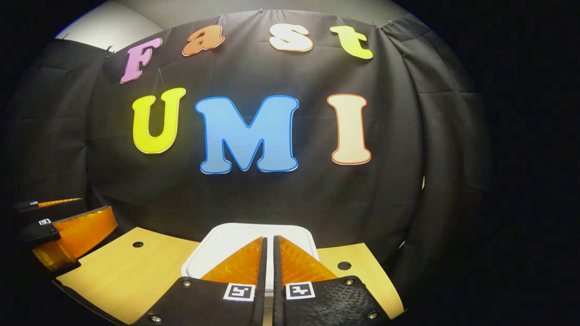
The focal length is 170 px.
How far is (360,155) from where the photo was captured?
568mm

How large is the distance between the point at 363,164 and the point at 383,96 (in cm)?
33.7

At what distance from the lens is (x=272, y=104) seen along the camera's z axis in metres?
0.511

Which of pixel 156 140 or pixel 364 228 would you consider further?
pixel 364 228

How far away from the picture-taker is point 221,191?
513 millimetres

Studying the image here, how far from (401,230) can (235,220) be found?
742 millimetres

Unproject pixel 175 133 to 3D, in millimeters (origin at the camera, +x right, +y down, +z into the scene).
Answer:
(-393, -122, 478)

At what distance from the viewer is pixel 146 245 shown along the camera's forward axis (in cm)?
37.2

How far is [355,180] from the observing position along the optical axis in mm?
572

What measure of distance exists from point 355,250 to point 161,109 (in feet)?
3.225

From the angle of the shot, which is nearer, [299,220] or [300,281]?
[300,281]

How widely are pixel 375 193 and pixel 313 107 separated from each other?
429 millimetres

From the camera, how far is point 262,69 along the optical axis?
0.500m

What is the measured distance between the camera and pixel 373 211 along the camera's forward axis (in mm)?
592

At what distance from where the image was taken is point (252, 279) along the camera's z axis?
0.073m

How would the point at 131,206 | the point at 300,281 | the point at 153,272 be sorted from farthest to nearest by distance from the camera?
the point at 131,206
the point at 153,272
the point at 300,281

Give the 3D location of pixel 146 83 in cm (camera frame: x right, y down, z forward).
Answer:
(-58.5, -39.3, 43.1)
